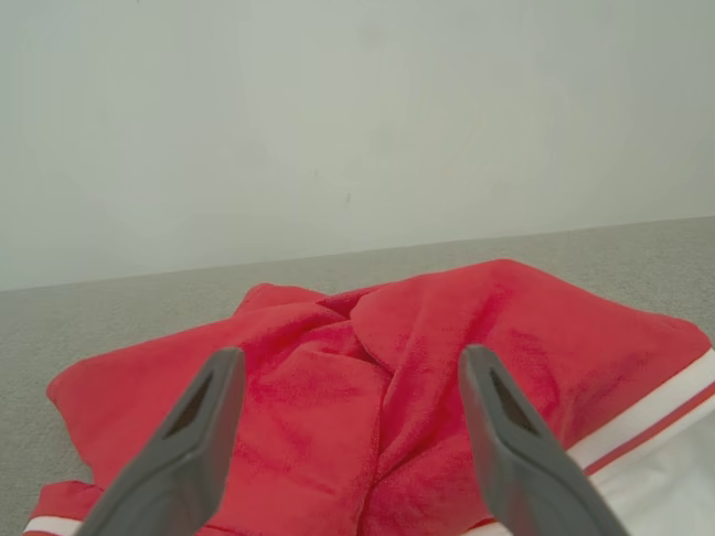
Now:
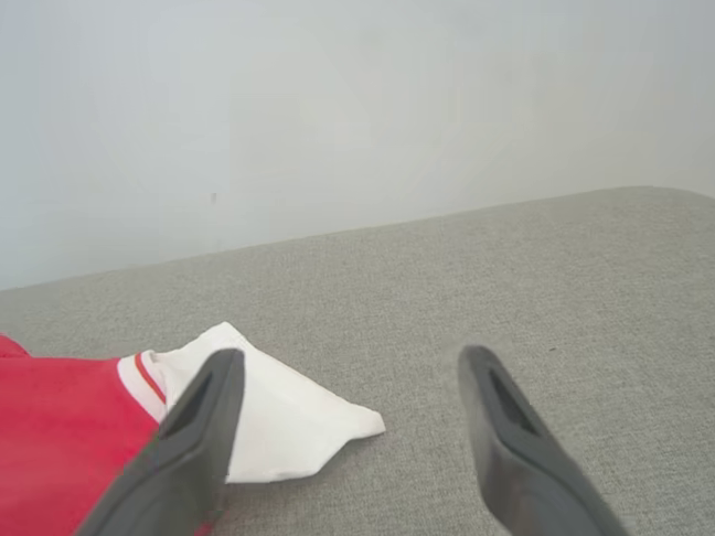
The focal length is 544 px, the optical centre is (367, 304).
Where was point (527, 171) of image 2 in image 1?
[650, 193]
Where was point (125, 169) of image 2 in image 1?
[274, 173]
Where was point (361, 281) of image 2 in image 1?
hidden
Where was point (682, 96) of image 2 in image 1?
out of view
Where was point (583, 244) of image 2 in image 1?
out of view
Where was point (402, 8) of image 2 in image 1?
[541, 36]
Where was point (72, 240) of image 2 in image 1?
[220, 234]
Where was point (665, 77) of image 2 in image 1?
out of view
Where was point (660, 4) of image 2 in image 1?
out of view
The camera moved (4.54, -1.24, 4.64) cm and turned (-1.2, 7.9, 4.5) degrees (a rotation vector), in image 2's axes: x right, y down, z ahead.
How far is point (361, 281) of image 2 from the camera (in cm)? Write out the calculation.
In image 1: hidden, so can't triangulate
Estimated depth ~ 36.3 cm
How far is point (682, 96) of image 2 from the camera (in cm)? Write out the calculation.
In image 1: out of view, so can't triangulate
Estimated depth ~ 56.9 cm
